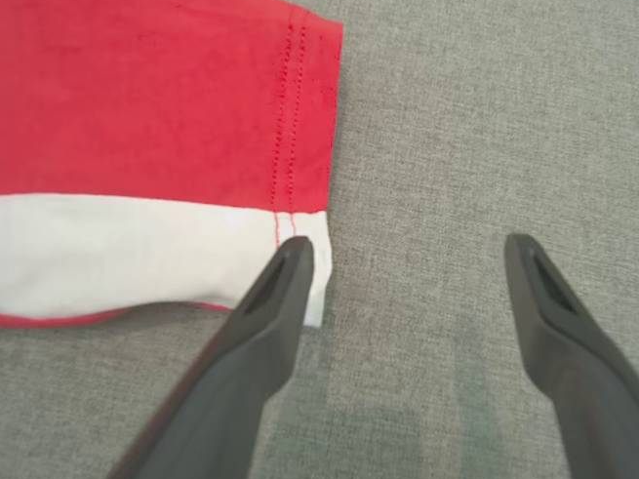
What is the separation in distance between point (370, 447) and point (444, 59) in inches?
6.04

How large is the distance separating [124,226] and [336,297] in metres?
0.07

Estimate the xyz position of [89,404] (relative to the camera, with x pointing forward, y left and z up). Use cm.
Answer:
(16.4, 7.1, -5.1)

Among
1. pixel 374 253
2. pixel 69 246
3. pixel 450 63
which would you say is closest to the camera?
pixel 69 246

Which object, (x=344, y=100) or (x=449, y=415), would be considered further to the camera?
(x=344, y=100)

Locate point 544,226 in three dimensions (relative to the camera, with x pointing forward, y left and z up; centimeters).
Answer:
(17.3, -8.6, 0.5)

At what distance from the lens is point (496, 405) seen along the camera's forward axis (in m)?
0.16

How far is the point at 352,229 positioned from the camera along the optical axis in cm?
17.5

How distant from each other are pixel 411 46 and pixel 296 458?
16.4 centimetres

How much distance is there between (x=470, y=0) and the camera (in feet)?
0.68

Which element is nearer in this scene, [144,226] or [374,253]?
[144,226]

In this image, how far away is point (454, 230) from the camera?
0.570 feet

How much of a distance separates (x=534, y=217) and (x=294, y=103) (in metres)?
0.10

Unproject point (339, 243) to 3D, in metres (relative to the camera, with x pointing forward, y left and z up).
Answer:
(0.174, -0.008, -0.001)

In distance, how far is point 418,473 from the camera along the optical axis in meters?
0.15

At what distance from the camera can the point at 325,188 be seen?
0.522 feet

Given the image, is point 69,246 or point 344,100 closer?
point 69,246

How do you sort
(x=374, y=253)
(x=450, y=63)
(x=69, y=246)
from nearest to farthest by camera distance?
(x=69, y=246), (x=374, y=253), (x=450, y=63)

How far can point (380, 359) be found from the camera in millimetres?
163

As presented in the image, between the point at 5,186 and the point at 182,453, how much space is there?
0.408ft

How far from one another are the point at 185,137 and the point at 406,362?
10.2cm

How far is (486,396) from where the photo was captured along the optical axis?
15.8 cm

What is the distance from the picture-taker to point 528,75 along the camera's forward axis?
0.635ft
